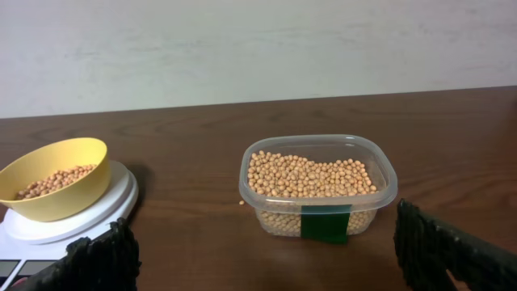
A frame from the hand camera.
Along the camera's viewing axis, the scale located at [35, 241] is 11.3 inches out.
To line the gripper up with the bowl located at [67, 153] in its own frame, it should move 10.2 inches to the left and 3.5 inches down.
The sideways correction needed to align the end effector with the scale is 9.6 inches to the left.
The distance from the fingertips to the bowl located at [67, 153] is 14.5 inches.
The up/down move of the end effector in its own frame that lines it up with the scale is 5.7 inches down.
